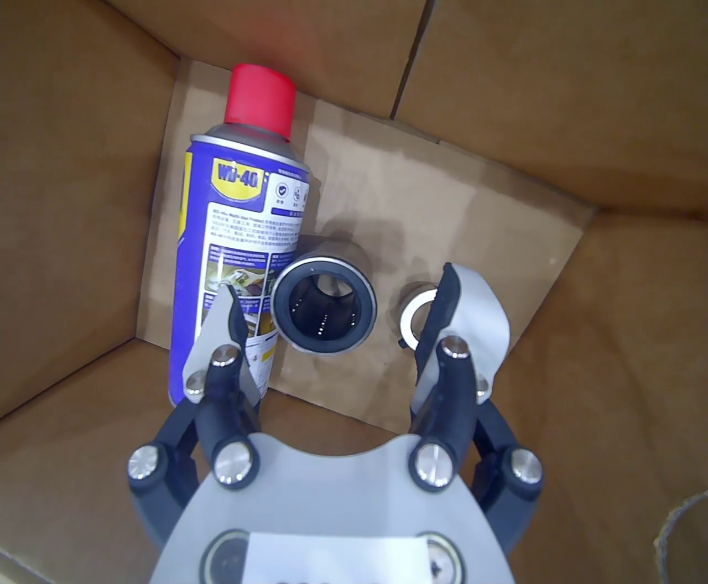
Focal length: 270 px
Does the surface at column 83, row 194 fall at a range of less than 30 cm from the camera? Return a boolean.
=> true
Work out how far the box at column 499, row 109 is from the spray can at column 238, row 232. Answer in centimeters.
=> approx. 12.4 cm
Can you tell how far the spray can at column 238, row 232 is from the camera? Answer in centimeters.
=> approx. 12.1 cm
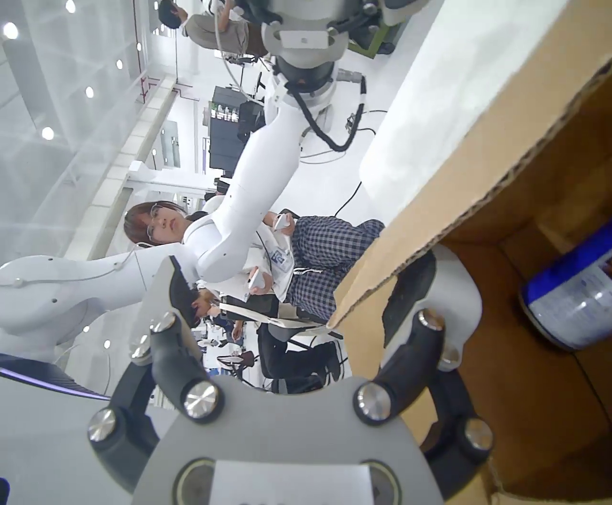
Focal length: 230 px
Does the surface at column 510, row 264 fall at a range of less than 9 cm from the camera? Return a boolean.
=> false
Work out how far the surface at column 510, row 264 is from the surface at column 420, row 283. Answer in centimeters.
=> approx. 22.5 cm
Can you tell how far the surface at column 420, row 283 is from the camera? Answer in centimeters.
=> approx. 8.5 cm
